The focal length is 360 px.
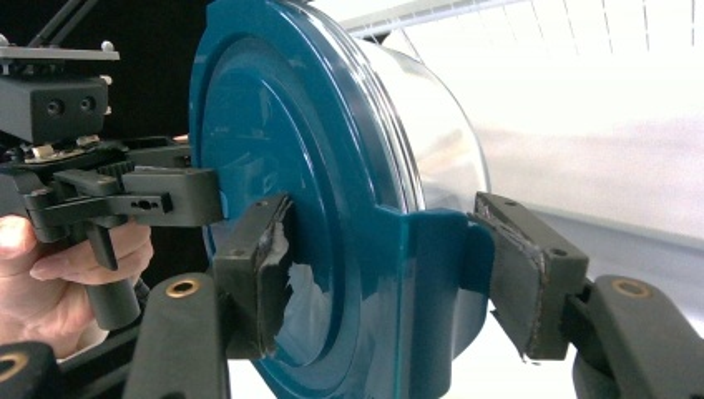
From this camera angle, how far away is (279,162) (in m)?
0.100

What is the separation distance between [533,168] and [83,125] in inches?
12.42

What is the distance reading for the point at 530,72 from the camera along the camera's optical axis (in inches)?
13.97

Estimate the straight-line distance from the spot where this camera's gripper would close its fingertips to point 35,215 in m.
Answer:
0.132

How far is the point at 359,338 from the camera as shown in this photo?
0.083 m

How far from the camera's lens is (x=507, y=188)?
0.986ft

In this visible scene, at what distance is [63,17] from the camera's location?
86.9 centimetres

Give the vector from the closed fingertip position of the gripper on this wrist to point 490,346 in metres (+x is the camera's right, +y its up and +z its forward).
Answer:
(0.092, -0.100, 0.147)

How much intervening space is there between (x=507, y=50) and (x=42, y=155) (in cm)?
41.2

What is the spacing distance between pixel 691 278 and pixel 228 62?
27.5 centimetres

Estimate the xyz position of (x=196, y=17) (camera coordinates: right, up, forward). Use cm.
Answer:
(-42.9, 50.4, 99.6)

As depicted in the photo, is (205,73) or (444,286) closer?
(444,286)

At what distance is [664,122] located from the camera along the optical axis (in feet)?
0.829

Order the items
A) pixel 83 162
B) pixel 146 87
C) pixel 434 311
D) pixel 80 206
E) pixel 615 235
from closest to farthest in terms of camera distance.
pixel 434 311, pixel 80 206, pixel 83 162, pixel 615 235, pixel 146 87

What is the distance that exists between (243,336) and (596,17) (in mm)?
407

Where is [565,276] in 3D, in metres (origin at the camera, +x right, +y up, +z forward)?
(0.039, -0.014, 0.065)

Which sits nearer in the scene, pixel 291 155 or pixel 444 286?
pixel 444 286

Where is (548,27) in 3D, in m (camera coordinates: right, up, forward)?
(0.199, 0.173, 0.362)

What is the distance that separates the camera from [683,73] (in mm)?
264

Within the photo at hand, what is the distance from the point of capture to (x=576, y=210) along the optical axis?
257 millimetres

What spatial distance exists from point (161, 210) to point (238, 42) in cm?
7.7

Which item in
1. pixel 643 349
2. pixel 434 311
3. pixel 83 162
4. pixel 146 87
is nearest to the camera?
pixel 643 349

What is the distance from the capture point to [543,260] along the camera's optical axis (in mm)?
66

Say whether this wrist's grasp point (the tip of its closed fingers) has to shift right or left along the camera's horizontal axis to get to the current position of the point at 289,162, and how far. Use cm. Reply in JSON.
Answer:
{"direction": "left", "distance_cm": 2.5}

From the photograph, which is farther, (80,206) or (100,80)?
(100,80)

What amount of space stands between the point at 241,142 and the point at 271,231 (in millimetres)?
61

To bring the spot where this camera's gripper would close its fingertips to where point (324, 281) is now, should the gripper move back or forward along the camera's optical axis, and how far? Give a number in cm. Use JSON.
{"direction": "back", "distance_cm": 2.3}
